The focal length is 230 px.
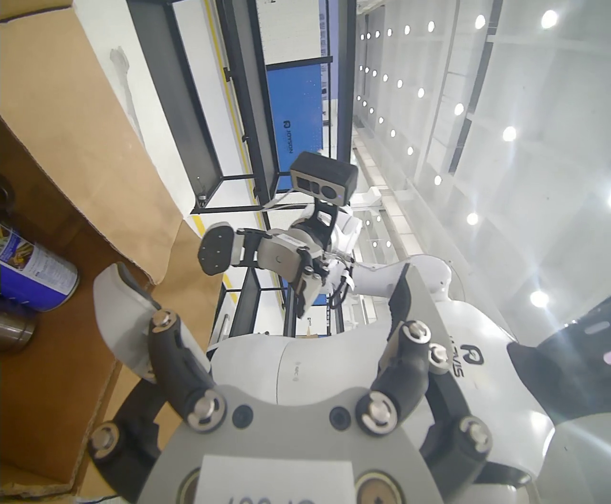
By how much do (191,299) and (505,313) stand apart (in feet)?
19.22

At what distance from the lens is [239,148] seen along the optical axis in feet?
9.36

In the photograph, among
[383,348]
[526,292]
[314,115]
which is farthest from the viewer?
[526,292]

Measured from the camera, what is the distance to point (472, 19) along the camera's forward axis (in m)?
3.62

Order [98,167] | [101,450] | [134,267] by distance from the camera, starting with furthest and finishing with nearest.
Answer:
[134,267], [98,167], [101,450]

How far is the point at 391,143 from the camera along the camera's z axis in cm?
636.8

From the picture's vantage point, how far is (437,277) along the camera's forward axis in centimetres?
50.8

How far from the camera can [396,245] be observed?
5838mm

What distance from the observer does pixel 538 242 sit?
360.1 centimetres

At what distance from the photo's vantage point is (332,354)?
46.5cm

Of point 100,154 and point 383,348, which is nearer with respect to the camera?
point 100,154

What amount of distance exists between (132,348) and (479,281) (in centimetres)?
603.3

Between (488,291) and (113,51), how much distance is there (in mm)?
6006

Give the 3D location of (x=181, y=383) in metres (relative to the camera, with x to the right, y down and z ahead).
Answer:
(-0.032, 0.037, 0.064)

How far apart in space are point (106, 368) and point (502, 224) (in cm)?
582.4

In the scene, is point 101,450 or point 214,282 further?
point 214,282

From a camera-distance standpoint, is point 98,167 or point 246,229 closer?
point 98,167

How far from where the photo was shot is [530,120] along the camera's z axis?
3360 mm

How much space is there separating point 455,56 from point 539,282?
15.011 feet

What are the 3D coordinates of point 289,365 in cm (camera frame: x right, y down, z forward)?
(-0.6, 22.7, 47.2)

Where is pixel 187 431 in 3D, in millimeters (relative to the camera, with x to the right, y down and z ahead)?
(-26, 43, 54)

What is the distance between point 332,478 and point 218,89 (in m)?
3.04

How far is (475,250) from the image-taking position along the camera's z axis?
4.80 meters
